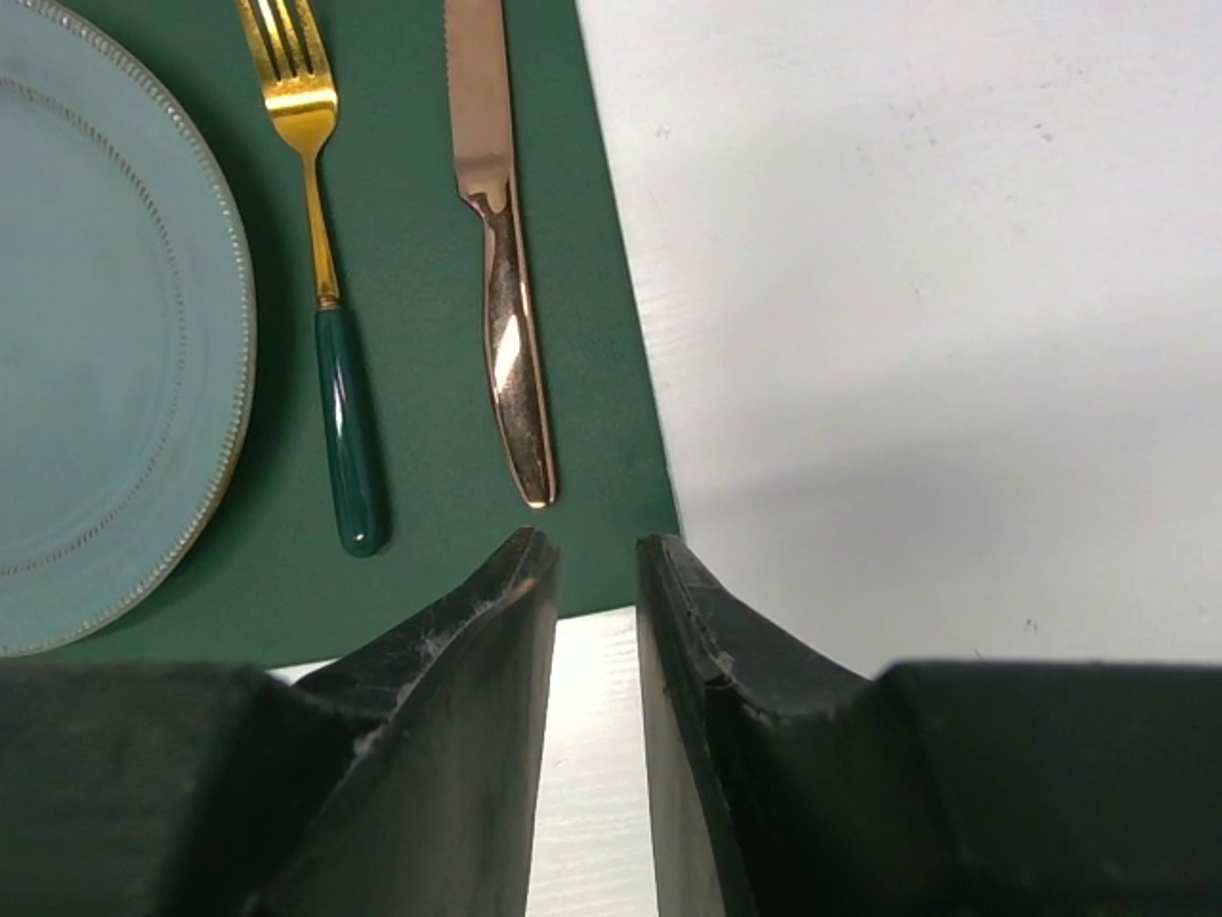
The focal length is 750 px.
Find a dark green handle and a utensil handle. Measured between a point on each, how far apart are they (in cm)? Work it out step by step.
Dark green handle: pixel (354, 459), depth ≈ 24.2 cm
Utensil handle: pixel (510, 348), depth ≈ 23.9 cm
Difference in the image plane ≈ 6.2 cm
Depth difference = 24.2 - 23.9 = 0.3 cm
Straight-line distance = sqrt(difference in the image plane^2 + depth difference^2) = sqrt(6.2^2 + 0.3^2) = 6.2 cm
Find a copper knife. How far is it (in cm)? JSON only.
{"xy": [478, 67], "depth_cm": 23.3}
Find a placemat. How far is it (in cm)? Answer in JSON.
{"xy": [270, 593], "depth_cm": 25.8}
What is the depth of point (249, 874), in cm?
3.2
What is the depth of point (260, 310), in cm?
24.9
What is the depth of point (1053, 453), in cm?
23.4
